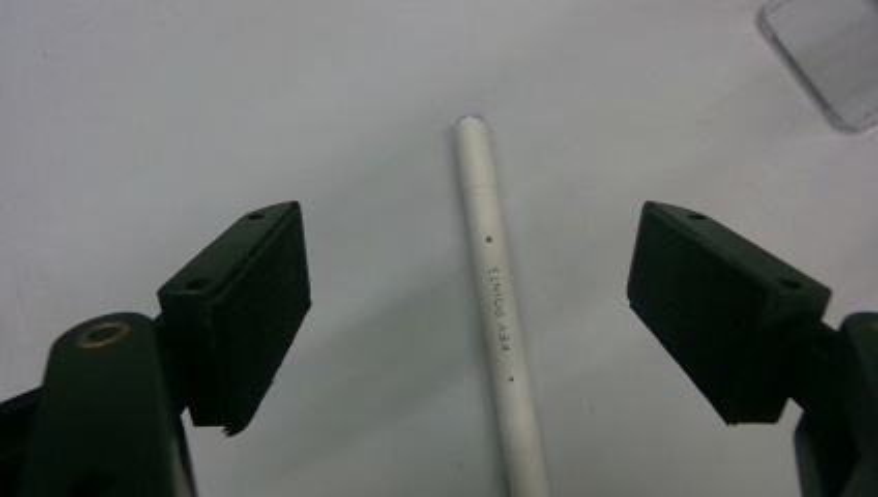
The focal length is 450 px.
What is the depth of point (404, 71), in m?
0.184
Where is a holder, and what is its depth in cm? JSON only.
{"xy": [829, 52], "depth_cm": 17.3}
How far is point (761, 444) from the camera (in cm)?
15.4
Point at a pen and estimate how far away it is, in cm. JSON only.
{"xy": [498, 311], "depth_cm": 15.7}
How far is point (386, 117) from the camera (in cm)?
18.1
